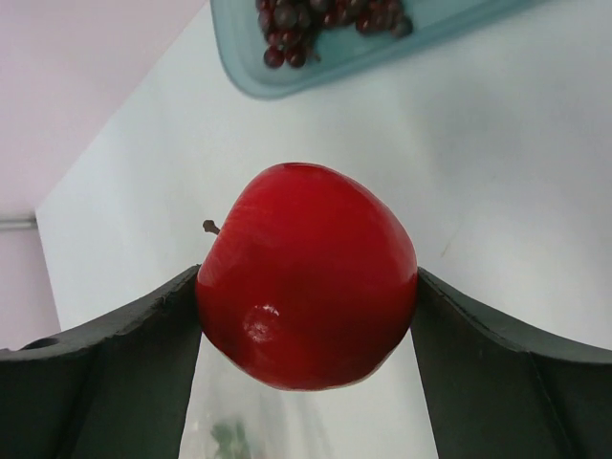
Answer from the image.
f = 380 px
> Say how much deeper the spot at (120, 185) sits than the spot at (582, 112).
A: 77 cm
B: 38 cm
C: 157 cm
B
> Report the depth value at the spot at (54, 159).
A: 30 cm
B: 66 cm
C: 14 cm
B
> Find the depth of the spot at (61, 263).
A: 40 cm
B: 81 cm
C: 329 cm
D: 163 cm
B
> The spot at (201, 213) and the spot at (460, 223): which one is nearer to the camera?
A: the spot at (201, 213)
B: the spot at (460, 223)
B
